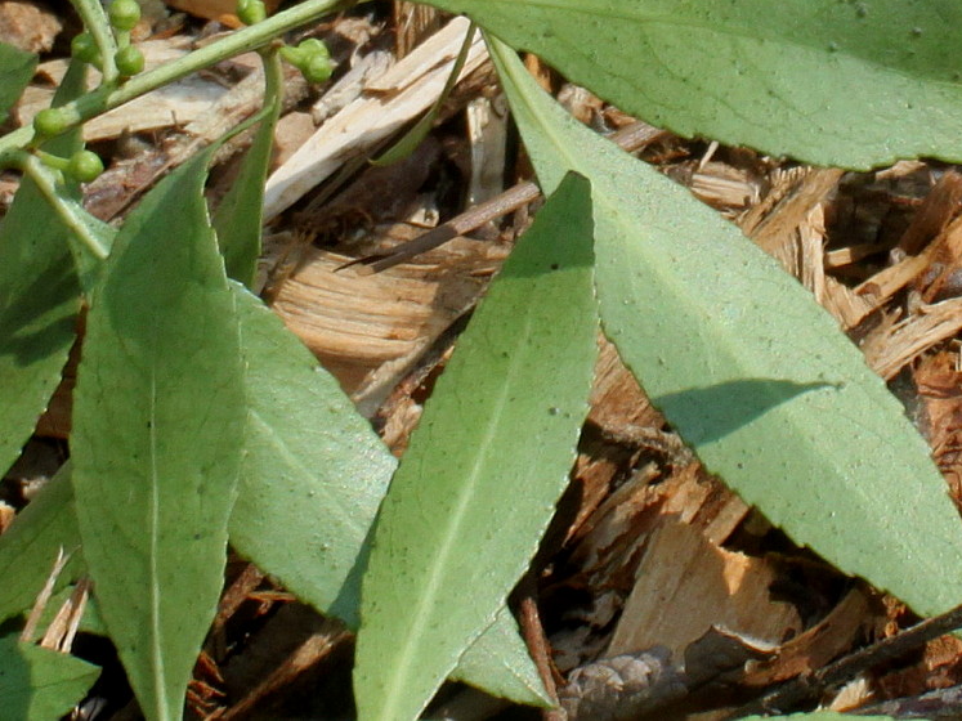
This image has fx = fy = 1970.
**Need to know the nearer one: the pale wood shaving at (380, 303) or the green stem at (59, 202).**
The green stem.

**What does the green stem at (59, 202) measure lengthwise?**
1.2 cm.

